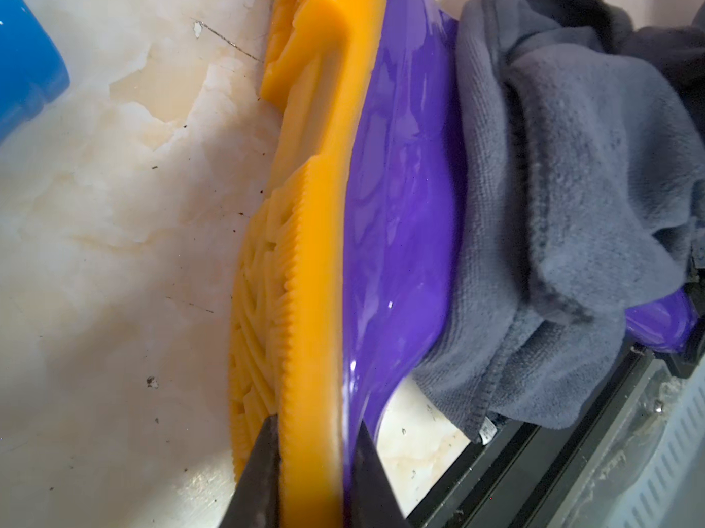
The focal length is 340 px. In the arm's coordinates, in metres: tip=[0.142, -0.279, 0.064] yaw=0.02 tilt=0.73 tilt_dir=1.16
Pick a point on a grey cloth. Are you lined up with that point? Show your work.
Grey cloth: at (594, 193)
Where the gripper would land if lowered vertically: (261, 394)
Error right in the image ≈ 0.100 m
Error up in the image ≈ 0.070 m
Image right, in the arm's axes = (cos(yaw), sin(yaw)) = (cos(0.02), sin(0.02)) = (1.000, 0.020)
Image up, in the arm's axes = (-sin(yaw), cos(yaw)) = (-0.020, 1.000)
Move = error right × image right + error up × image up = 0.100 × (1.000, 0.020) + 0.070 × (-0.020, 1.000) = (0.099, 0.072) m
New position = tip + move = (0.142, -0.279) + (0.099, 0.072) = (0.241, -0.207) m
Distance to move = √(0.099² + 0.072²) = 0.122 m
Lined up (within 0.02 m)? 0.122 ≥ 0.02, so no
